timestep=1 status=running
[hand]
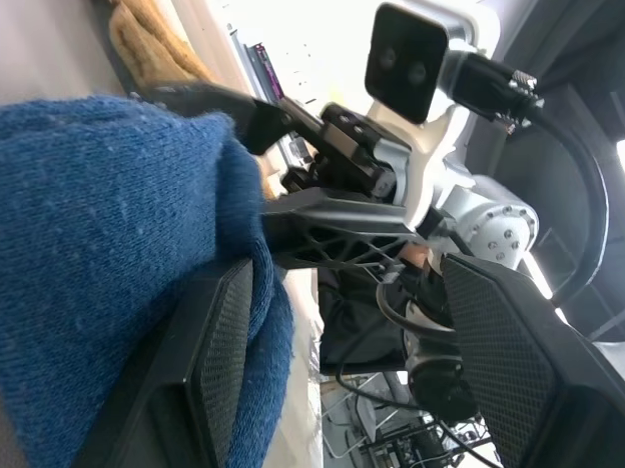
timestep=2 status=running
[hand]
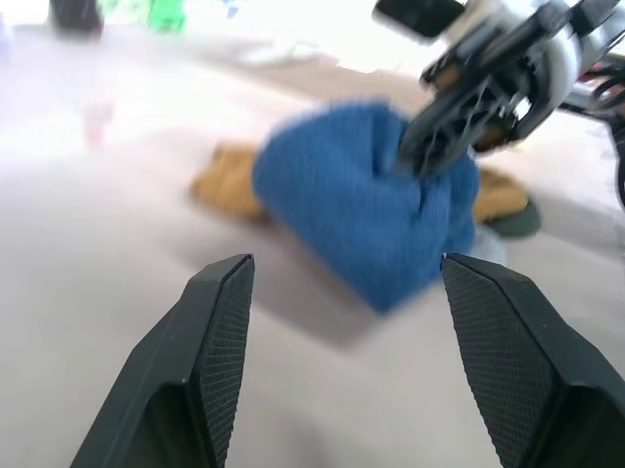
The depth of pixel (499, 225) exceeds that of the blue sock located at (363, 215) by 0.103 m.
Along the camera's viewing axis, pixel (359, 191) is 0.156 m out.
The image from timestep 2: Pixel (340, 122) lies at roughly 0.167 m from the camera.
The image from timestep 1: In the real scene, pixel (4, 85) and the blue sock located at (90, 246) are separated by 0.070 m, point to point.
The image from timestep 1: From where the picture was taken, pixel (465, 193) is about 0.224 m away.
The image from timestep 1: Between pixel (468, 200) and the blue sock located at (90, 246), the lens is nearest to the blue sock located at (90, 246).
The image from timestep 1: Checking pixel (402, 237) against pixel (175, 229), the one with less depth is pixel (175, 229).
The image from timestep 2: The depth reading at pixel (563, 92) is 0.188 m.
